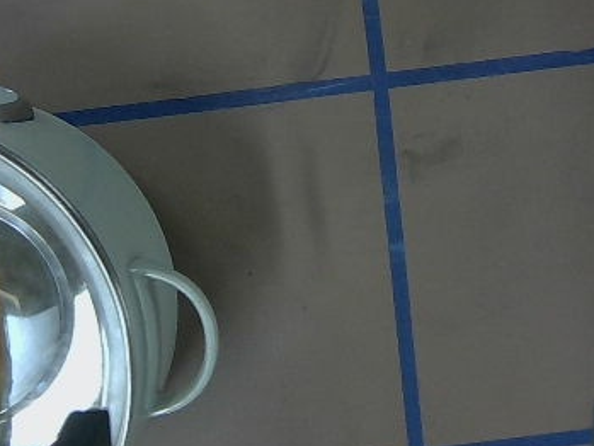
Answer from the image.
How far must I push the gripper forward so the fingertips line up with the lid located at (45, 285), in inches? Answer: 11
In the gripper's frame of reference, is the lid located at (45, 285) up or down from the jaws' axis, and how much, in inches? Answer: 2 down
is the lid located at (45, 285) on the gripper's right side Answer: no
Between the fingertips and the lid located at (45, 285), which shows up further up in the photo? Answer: the lid located at (45, 285)
